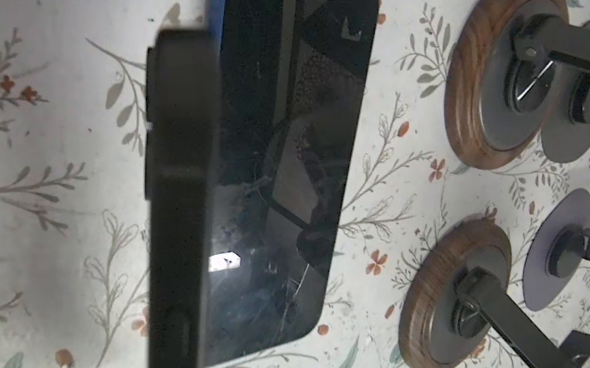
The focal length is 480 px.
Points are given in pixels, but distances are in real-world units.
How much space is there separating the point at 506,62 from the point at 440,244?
0.307 feet

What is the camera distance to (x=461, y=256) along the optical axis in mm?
294

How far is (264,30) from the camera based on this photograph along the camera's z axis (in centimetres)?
16.4

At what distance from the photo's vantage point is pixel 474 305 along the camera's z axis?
289 millimetres

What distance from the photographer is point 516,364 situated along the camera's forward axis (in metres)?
0.418

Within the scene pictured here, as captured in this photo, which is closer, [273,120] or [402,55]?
[273,120]

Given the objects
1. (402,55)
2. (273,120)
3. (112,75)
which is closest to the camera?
(112,75)

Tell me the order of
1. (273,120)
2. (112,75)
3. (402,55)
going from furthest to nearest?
(402,55) → (273,120) → (112,75)

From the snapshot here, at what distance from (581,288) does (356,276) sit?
0.277 m

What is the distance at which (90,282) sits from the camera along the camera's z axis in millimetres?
156

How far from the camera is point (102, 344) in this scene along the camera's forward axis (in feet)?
0.543

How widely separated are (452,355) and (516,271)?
0.081 metres

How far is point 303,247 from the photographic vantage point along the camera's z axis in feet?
0.688

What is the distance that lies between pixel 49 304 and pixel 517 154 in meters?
0.261

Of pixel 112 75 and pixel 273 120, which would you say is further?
pixel 273 120

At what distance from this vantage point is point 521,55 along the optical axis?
257 mm

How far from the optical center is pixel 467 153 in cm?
27.4

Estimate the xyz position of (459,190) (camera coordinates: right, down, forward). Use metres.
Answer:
(0.084, 0.003, 0.292)

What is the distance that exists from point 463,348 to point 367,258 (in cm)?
11.2

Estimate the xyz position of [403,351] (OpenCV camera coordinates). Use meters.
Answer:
(0.057, 0.090, 0.300)

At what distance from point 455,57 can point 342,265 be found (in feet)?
0.351

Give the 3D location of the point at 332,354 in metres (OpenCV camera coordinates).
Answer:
(0.016, 0.083, 0.261)
